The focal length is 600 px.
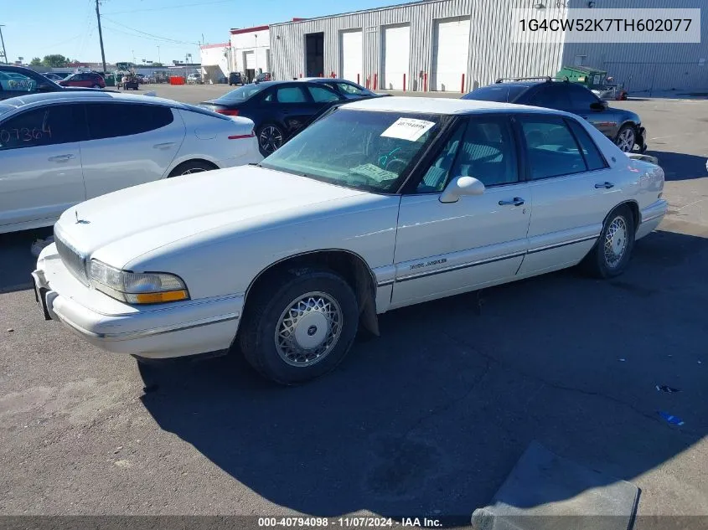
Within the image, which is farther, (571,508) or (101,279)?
(101,279)

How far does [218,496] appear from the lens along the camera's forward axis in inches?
108

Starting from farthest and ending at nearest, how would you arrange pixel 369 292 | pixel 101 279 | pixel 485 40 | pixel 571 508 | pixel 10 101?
pixel 485 40 → pixel 10 101 → pixel 369 292 → pixel 101 279 → pixel 571 508

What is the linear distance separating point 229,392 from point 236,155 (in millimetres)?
4253

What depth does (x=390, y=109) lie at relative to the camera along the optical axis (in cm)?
446

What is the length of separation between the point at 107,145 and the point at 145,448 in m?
4.30

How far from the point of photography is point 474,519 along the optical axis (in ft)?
8.52

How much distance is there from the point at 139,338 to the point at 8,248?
4137 millimetres

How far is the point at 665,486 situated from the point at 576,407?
705 millimetres

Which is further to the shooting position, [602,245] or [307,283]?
[602,245]

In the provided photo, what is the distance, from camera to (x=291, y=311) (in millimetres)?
3488

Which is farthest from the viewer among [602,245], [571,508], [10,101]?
[10,101]

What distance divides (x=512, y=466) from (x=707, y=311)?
292cm

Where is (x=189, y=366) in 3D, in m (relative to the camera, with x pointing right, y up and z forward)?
(-1.07, -0.66, 3.91)

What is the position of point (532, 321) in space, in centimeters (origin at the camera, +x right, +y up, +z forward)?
(138, -44, 464)

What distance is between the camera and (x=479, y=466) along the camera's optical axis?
9.73 feet

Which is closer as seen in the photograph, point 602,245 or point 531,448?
point 531,448

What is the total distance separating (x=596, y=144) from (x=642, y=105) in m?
24.9

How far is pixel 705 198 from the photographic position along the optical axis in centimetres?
907

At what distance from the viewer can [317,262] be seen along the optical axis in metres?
3.64

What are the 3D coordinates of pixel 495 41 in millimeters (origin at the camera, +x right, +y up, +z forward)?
(8147, 12871, 34562)

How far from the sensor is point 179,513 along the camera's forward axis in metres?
2.62

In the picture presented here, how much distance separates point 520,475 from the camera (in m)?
2.88
